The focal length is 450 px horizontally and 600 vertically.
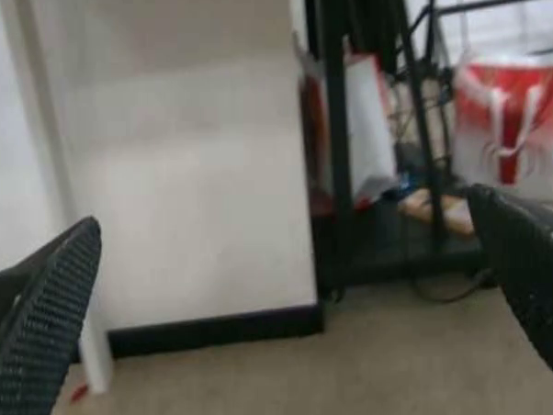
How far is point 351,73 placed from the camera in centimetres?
106.2

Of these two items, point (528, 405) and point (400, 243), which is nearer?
point (528, 405)

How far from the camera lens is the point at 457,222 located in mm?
1051

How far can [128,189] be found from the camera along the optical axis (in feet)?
2.827

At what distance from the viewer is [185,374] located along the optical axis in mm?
908

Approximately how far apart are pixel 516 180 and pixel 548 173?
0.258 feet

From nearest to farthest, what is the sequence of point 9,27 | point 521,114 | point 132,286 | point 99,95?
point 9,27, point 99,95, point 132,286, point 521,114

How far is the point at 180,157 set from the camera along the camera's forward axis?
0.848 meters

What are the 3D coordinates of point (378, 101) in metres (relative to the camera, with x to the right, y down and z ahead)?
(0.247, -0.191, 1.095)

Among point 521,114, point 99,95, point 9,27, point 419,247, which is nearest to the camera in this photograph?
point 9,27

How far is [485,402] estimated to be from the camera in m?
0.764

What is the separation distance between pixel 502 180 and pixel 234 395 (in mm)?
914

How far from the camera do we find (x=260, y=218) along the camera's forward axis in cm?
89.0

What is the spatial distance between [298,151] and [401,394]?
369mm

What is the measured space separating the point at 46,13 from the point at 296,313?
649 millimetres

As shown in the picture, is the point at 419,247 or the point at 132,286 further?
the point at 419,247

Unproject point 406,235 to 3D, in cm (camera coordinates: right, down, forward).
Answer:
(30.5, 5.0, 108.0)

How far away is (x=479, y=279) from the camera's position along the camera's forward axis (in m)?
1.045

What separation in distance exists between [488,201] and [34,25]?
804 mm

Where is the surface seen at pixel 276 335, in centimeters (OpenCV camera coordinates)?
(-0.1, 20.3, 95.6)

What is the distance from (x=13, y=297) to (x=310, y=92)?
106.8cm

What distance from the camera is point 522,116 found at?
125.3 cm

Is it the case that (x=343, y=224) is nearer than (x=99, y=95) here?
No
